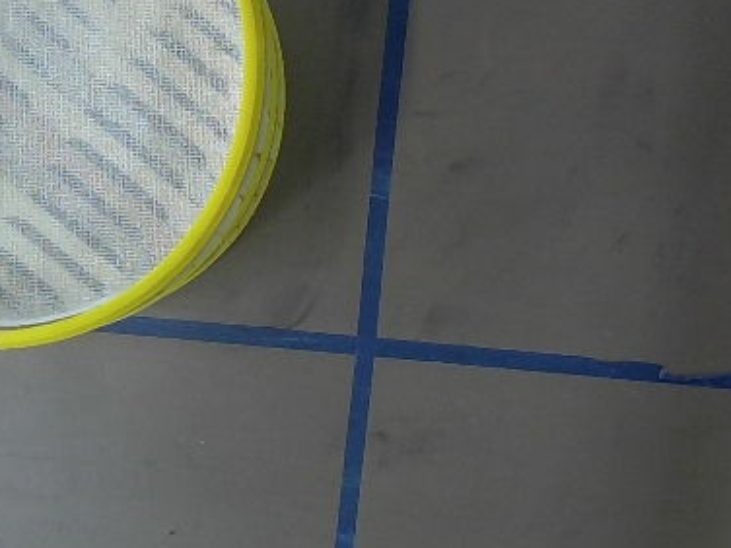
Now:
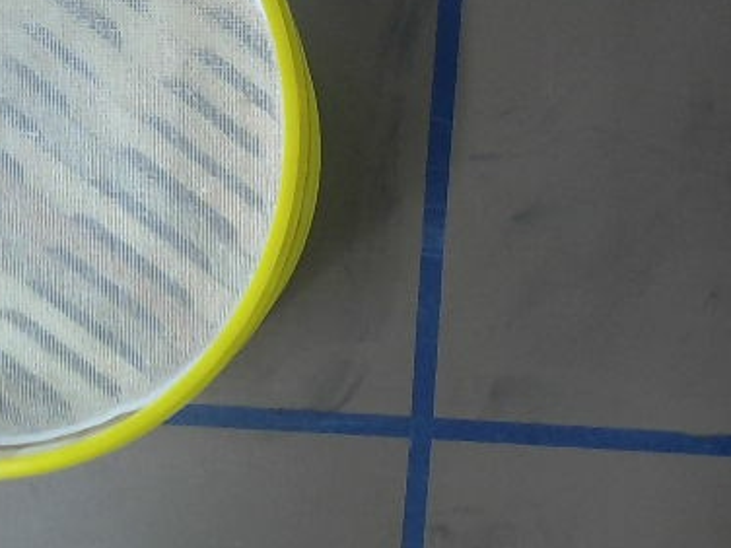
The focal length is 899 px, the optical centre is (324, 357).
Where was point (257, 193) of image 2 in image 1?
[223, 125]
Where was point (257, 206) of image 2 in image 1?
[223, 137]
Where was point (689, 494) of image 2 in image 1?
[594, 412]
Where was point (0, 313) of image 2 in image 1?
[6, 220]
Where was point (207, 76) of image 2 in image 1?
[185, 27]
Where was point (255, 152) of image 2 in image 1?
[223, 91]
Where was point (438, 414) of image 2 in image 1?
[380, 335]
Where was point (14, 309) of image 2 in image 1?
[18, 217]
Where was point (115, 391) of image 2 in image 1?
[100, 287]
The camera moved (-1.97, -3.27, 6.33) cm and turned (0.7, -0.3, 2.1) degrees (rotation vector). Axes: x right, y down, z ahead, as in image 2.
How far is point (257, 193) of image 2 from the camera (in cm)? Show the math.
In image 1: (223, 125)
Lens distortion: small
Without the rotation = (223, 125) rotated by (-0.7, 0.3, -2.1) degrees = (220, 141)
Shift in y = 141 - 193 = -52 px
Pixels from centre = 141 - 357 = -216 px
Depth = (focal length * move down - pixels from centre * move ahead) / shift = (899 * (-3.27) - (-216) * 6.33) / (-52) = (-2939.73 - (-1367.28)) / (-52) = -1572.45 / (-52) = 30.2 cm
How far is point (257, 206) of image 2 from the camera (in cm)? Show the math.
In image 1: (223, 137)
Lens distortion: small
Without the rotation = (223, 137) rotated by (-0.7, 0.3, -2.1) degrees = (220, 152)
Shift in y = 152 - 206 = -54 px
Pixels from centre = 152 - 357 = -205 px
Depth = (focal length * move down - pixels from centre * move ahead) / shift = (899 * (-3.27) - (-205) * 6.33) / (-54) = (-2939.73 - (-1297.65)) / (-54) = -1642.08 / (-54) = 30.4 cm
